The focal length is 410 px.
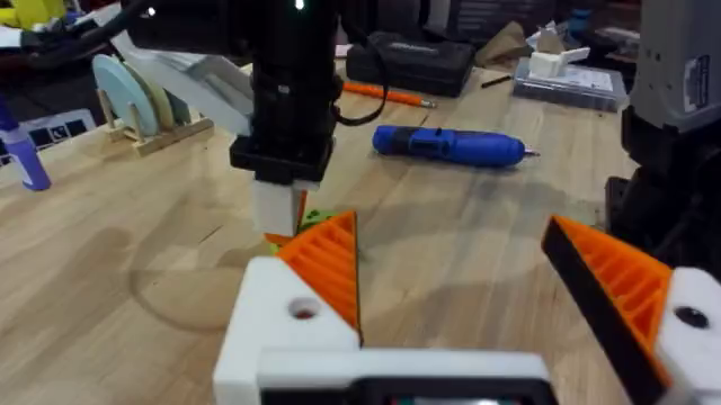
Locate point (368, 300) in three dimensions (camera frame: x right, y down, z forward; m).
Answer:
(0.010, 0.086, 0.372)

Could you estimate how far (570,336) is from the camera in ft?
1.15

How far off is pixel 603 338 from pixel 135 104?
22.01 inches

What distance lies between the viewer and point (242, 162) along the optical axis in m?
0.29

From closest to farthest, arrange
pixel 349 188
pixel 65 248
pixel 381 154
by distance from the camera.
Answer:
pixel 65 248, pixel 349 188, pixel 381 154

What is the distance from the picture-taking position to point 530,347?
1.118ft

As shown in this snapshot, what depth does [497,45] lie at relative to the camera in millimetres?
1526

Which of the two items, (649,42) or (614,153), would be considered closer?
(649,42)

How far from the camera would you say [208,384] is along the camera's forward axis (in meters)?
0.30

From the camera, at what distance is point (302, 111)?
0.28 m

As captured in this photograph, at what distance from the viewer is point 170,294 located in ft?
1.21

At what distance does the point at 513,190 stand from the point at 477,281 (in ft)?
0.60

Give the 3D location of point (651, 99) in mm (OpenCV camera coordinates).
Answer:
(248, -90, 345)

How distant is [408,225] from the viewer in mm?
462

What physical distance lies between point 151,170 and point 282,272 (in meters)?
0.45

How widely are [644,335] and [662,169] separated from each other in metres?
0.29

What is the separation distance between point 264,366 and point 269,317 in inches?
0.93

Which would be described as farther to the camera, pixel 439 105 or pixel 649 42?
pixel 439 105

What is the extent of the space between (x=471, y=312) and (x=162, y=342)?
261 mm

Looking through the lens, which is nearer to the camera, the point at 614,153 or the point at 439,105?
the point at 614,153

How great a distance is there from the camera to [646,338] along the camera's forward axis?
0.14 metres

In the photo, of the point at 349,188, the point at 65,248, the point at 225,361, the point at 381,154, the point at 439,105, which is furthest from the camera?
the point at 439,105

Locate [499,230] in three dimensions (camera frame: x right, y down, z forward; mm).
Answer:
(160, 27, 463)
